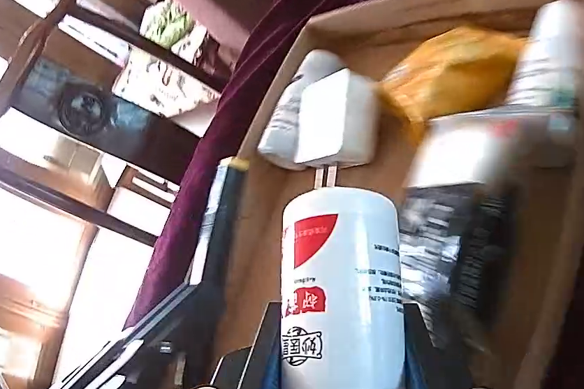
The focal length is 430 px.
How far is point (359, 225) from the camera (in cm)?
9.9
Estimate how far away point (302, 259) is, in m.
0.10
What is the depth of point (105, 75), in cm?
254.8
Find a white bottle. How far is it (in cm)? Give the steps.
Position in the image: (342, 304)
Opposite edges: (281, 376), (404, 376)
Size in the image = 404 - 281 = 123 px
True size ≈ 2.7 cm
Distance = focal length * true size / size in the image = 430 * 2.7 / 123 = 9.4 cm
